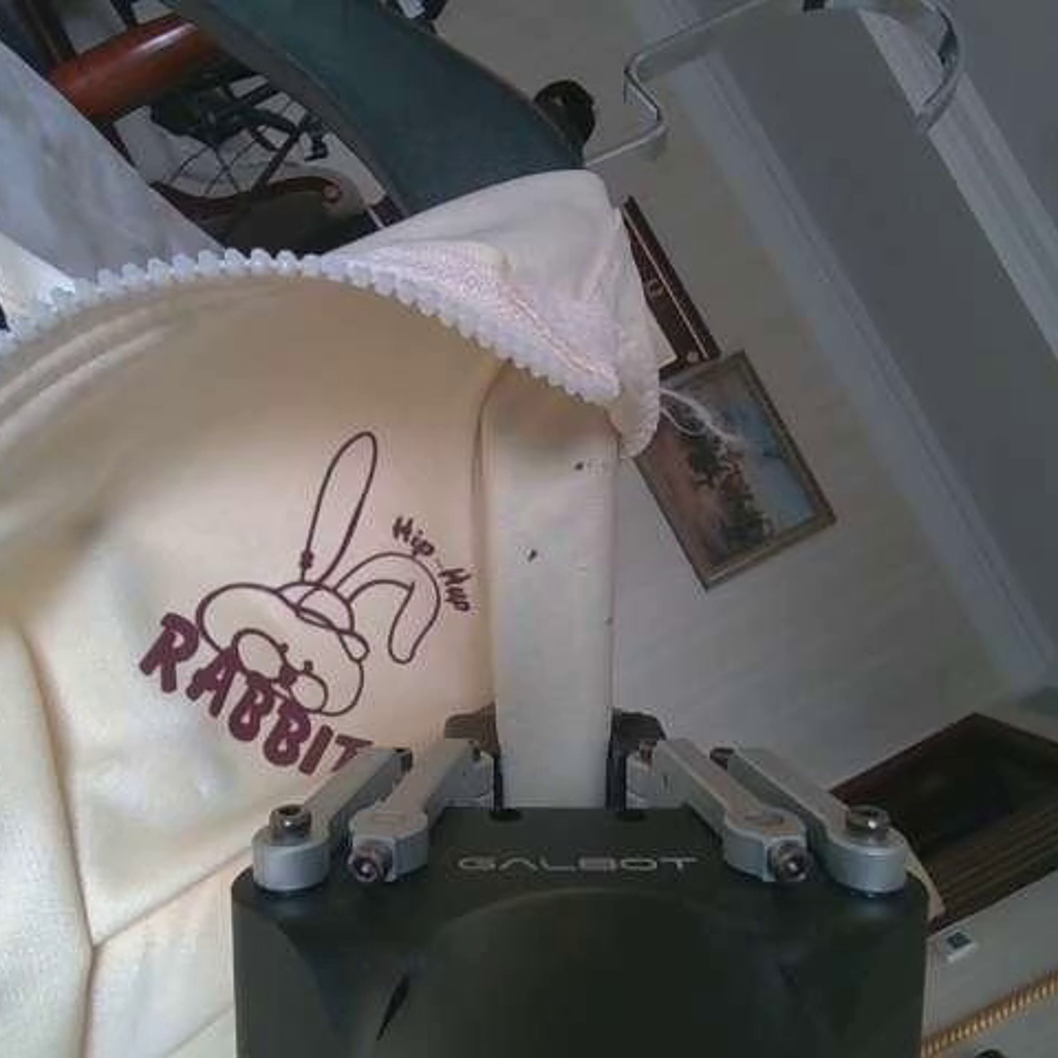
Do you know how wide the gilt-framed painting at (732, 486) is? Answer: 2.0 feet
